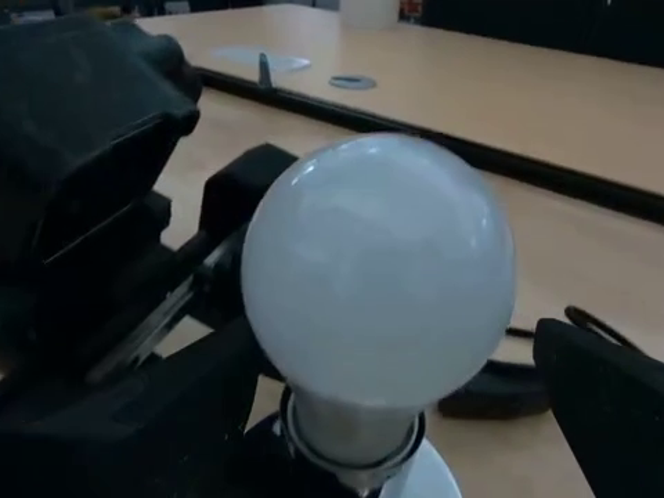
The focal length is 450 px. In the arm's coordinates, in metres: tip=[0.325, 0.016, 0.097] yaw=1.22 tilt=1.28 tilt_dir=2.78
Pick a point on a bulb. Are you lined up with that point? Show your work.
Bulb: at (376, 271)
Where the gripper would land if it went straight down: (400, 327)
Offset right in the picture ~ -0.008 m
Offset up in the picture ~ -0.016 m (measured in the arm's xy plane; from this camera angle, the point appears above the landing spot)
Picture right, in the arm's axes = (cos(yaw), sin(yaw)) = (cos(1.22), sin(1.22)) = (0.344, 0.939)
Picture up, in the arm's axes = (-sin(yaw), cos(yaw)) = (-0.939, 0.344)
Move = offset right * picture right + offset up * picture up = -0.008 * (0.344, 0.939) + (-0.016) * (-0.939, 0.344) = (0.012, -0.013) m
Goal = tip + move = (0.325, 0.016) + (0.012, -0.013) = (0.337, 0.003) m
Length of the move = sqrt(0.012**2 + (-0.013)**2) = 0.018 m
Lined up (within 0.02 m)? 0.018 < 0.02, so yes
